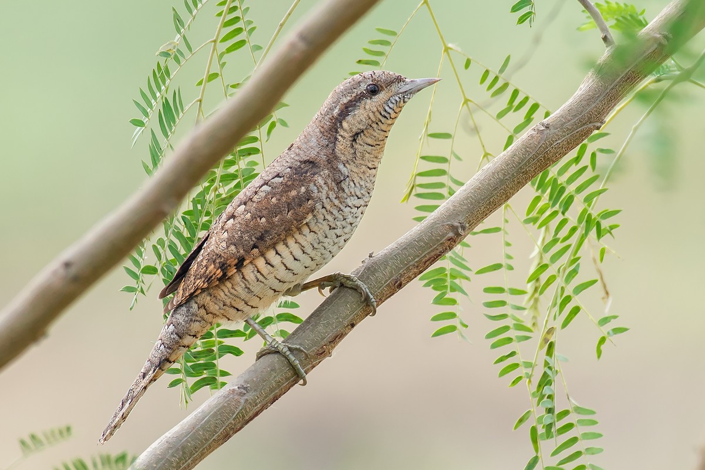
Input: If I'm looking through this camera, how far away is the spot at pixel (590, 89)?
(A) 155 mm
(B) 303 mm
Output: (B) 303 mm
Input: Is the bird at less than 160 mm from the camera?
(A) Yes
(B) No
Output: (B) No
Input: Is the spot at pixel (362, 2) more remote from the camera than the spot at pixel (204, 244)?
(A) Yes
(B) No
Output: (B) No
Input: If I'm looking through this camera, how far away is the spot at pixel (664, 131)?
(A) 84 mm
(B) 182 mm
Output: (B) 182 mm
Input: Could you work out the distance between the spot at pixel (362, 2) and the bird seen at (282, 225)?
(A) 454 mm
(B) 318 mm
(C) 223 mm
(D) 156 mm
Output: (D) 156 mm
